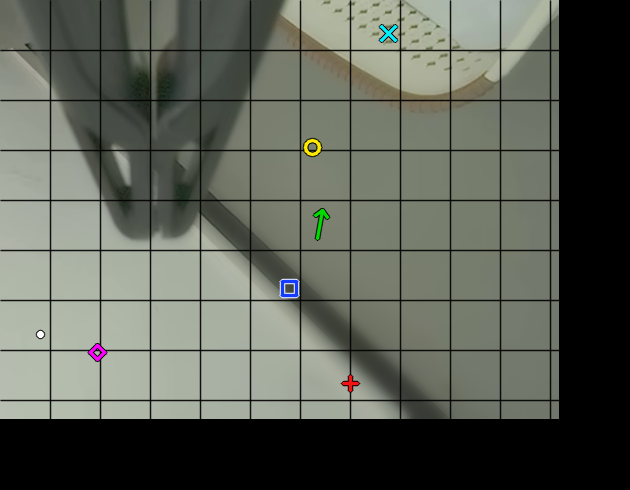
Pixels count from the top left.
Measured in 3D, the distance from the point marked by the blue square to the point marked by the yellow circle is 21.1 centimetres.
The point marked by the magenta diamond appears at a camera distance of 69.5 centimetres.
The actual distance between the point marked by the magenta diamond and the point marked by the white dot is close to 7.5 centimetres.
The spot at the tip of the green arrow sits 77.3 centimetres from the camera.
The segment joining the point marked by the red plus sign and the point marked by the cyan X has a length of 45.4 centimetres.
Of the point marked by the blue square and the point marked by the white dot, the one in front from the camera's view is the point marked by the white dot.
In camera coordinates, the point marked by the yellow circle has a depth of 73.9 centimetres.
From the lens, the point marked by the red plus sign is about 77.5 centimetres away.
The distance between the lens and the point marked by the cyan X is 50.1 centimetres.
